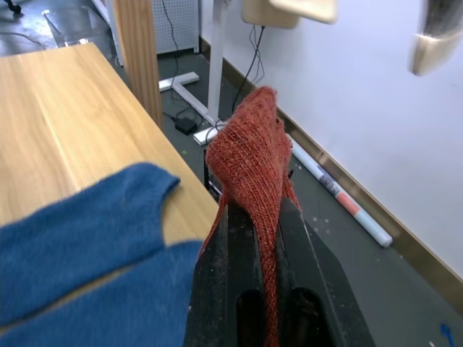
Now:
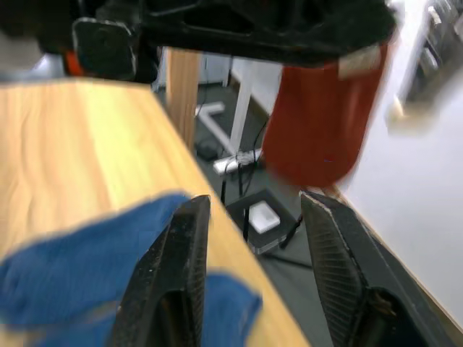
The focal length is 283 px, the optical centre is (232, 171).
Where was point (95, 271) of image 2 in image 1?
[57, 256]
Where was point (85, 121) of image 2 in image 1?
[34, 98]
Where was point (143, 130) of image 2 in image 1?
[101, 101]
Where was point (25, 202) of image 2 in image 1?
out of view
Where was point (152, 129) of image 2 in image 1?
[110, 99]
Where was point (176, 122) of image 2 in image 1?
[138, 90]
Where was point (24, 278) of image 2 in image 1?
out of view
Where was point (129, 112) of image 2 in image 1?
[84, 84]
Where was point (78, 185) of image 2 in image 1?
[32, 168]
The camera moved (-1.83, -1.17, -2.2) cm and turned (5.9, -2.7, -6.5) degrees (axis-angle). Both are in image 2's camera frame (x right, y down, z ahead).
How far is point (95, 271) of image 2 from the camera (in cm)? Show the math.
Match in image 1: (57, 256)
Lens distortion: small
Without the rotation = (57, 256) rotated by (-5.9, 2.7, 6.5) degrees = (59, 266)
Disparity in x = 59 - 95 = -36 px
Pixels from centre = 59 - 232 = -173 px
Depth = (focal length × move right - pixels from centre × move ahead) / disparity = (283 × (-1.83) - (-173) × (-2.2)) / (-36) = (-517.89 - 380.6) / (-36) = -898.49 / (-36) = 25.0 cm
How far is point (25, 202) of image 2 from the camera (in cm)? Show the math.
Match in image 1: out of view, so can't triangulate
Estimated depth ≈ 30.3 cm
